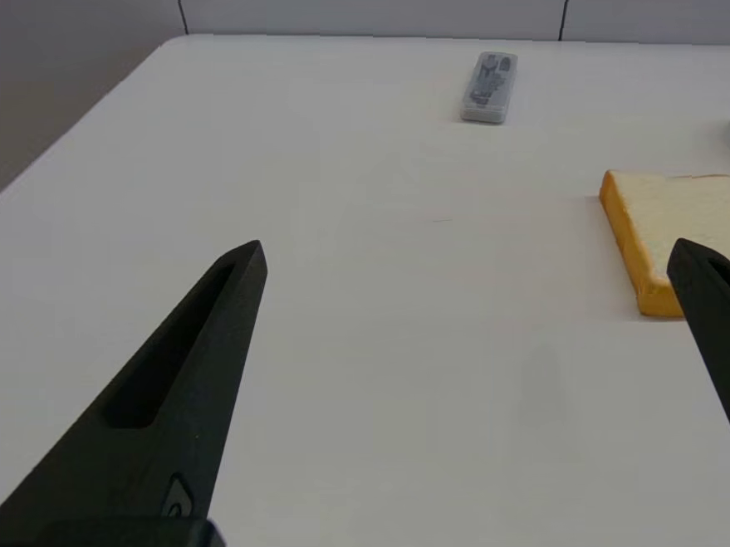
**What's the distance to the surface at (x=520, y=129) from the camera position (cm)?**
40.4 cm

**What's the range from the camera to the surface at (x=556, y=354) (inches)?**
9.2 in

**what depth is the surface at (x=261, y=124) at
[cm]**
42.7 cm

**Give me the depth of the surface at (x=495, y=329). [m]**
0.247 m

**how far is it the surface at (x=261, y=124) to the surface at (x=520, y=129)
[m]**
0.200 m

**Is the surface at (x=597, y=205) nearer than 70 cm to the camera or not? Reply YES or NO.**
YES

